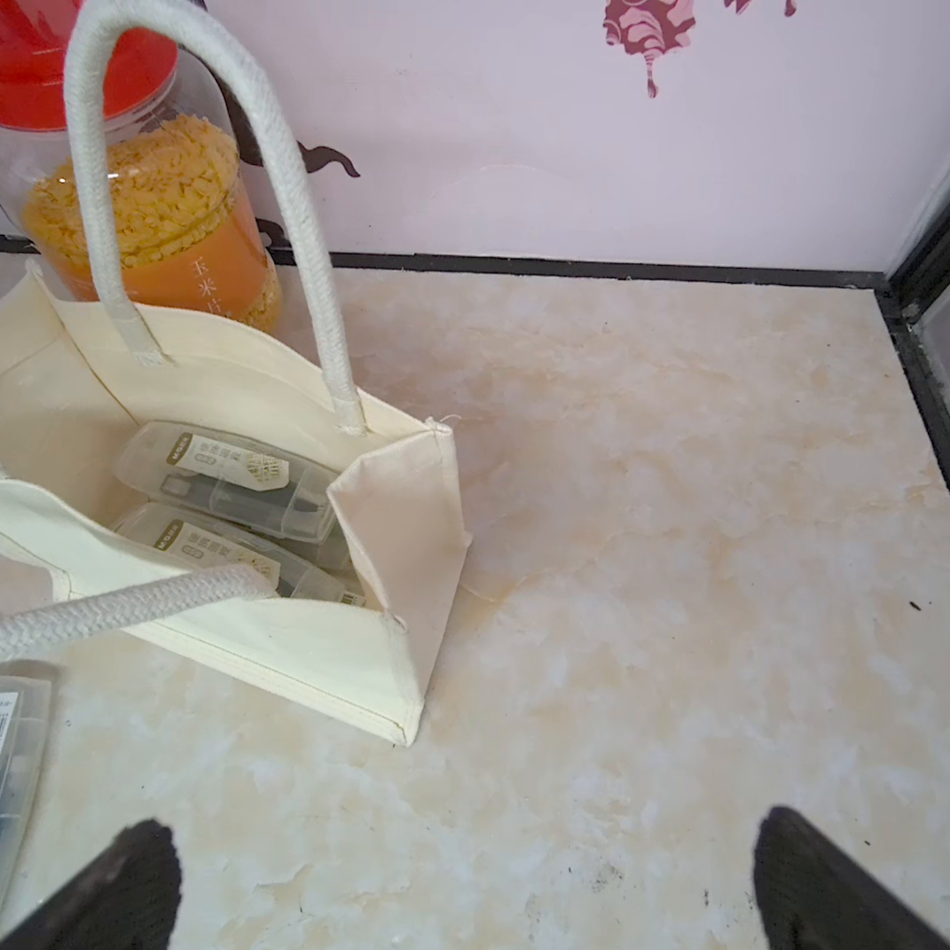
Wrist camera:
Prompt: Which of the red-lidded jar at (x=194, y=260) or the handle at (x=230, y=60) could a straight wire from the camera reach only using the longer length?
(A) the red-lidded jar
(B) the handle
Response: (A) the red-lidded jar

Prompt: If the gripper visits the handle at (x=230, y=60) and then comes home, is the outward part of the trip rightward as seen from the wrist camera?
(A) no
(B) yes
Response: (A) no

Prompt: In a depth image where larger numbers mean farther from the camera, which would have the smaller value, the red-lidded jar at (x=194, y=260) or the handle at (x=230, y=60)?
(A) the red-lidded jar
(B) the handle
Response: (B) the handle

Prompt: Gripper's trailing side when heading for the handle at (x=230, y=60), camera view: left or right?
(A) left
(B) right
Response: (B) right

